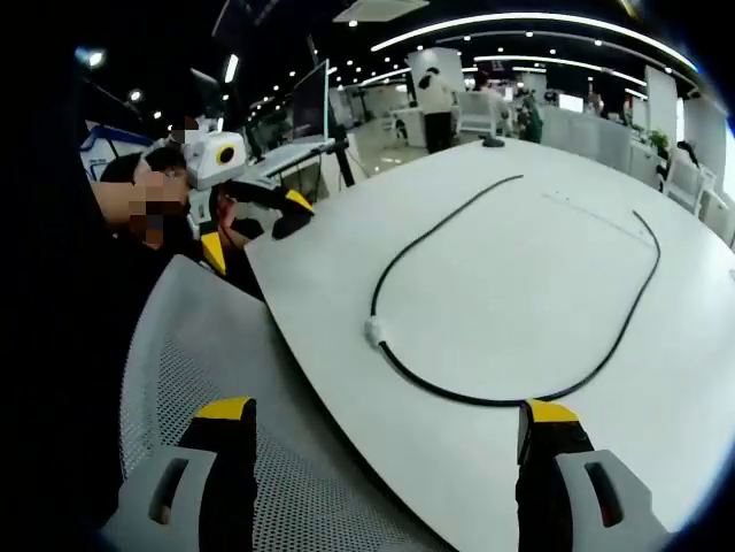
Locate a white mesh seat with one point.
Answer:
[196,346]

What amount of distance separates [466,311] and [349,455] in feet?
0.65

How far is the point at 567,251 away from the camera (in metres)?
0.29

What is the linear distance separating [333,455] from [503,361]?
0.616 feet

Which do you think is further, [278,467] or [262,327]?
[262,327]

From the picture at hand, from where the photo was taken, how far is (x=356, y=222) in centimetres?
48.8

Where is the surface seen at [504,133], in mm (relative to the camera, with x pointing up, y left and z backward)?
(1884, -1569, -2300)

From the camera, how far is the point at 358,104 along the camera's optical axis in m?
4.70

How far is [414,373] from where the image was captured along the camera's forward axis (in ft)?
0.74

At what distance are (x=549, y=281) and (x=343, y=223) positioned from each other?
39.9 centimetres

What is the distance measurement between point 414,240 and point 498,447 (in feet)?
1.05

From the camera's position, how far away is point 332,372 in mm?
247

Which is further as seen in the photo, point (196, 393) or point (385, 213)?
point (385, 213)

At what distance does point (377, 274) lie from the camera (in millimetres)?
350

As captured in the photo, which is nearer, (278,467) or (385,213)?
(278,467)

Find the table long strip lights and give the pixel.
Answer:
[540, 16]

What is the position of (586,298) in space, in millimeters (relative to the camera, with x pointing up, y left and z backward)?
(-16, -263, -225)

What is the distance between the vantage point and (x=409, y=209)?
0.48 m

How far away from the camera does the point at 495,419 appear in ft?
0.56
